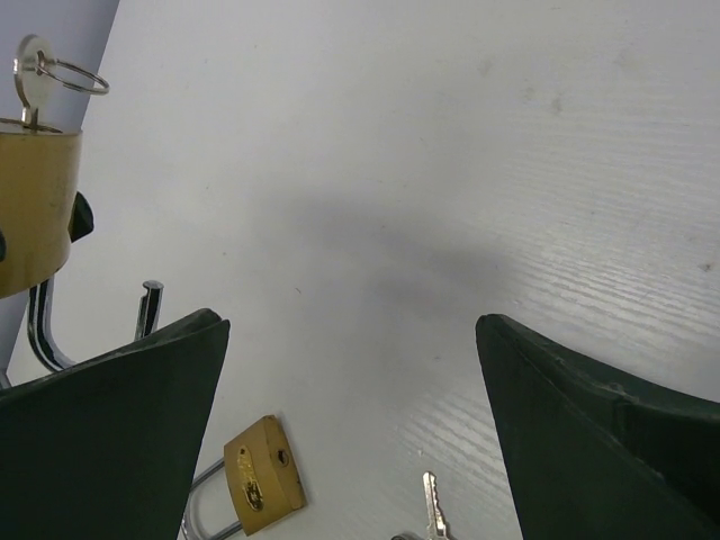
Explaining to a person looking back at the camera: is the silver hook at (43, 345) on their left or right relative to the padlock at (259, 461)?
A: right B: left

A

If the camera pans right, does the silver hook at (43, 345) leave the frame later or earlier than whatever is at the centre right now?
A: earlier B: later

A

